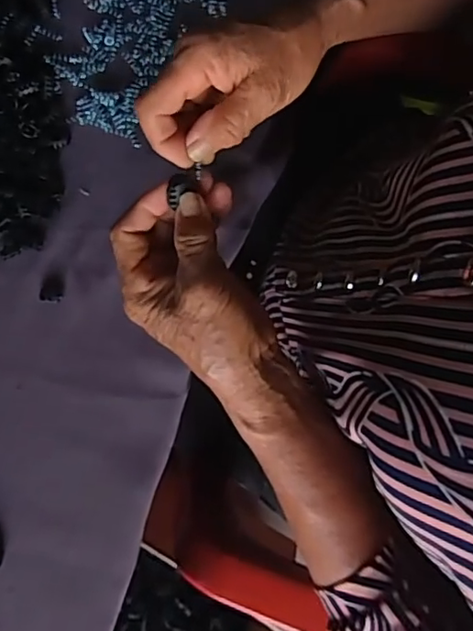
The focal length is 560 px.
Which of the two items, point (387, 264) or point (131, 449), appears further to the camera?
point (131, 449)

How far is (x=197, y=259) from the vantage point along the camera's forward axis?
0.297m

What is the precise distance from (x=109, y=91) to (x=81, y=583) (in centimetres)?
33.3

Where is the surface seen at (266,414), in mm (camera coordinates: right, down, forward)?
(14, 46, 317)

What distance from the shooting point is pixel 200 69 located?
26.5 cm

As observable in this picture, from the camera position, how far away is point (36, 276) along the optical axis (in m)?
0.395

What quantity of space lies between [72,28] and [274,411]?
32.4cm

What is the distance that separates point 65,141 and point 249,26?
0.624 ft

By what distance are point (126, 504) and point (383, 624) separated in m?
0.160

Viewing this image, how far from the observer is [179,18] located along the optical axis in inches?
15.98

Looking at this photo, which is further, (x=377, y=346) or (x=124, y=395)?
(x=124, y=395)

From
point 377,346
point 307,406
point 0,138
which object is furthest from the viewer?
point 0,138

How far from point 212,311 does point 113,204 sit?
15.4 cm

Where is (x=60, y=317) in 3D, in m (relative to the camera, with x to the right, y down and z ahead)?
(-0.125, -0.003, 0.396)

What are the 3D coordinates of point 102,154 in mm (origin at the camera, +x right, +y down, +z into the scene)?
(-102, -123, 400)

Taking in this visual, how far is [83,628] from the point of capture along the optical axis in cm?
39.7

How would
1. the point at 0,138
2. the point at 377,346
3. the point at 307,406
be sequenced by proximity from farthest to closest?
1. the point at 0,138
2. the point at 307,406
3. the point at 377,346

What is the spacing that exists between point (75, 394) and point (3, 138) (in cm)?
19.1

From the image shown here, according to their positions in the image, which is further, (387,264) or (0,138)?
(0,138)

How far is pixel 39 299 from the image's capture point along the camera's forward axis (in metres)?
0.394

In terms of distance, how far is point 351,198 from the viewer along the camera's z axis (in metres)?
0.378

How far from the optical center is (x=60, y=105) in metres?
0.395

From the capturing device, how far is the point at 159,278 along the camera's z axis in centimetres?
31.0
